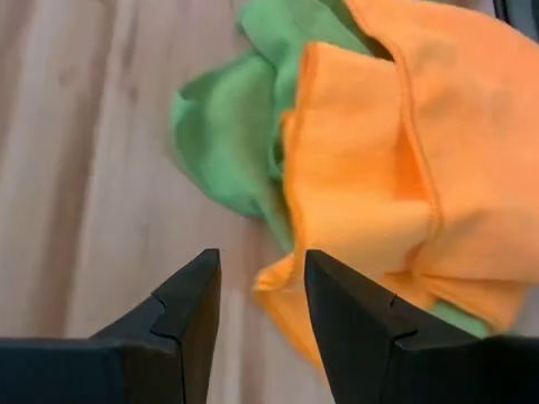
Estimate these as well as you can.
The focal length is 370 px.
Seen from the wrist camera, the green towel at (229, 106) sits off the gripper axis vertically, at 0.037 meters up.
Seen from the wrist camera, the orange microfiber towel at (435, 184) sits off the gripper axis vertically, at 0.002 meters up.
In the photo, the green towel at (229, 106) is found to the left of the gripper.
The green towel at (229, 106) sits 0.218 meters from the camera.
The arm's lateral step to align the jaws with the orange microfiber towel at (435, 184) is 0.092 meters to the right.
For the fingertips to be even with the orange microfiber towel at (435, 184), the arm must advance 0.081 meters.
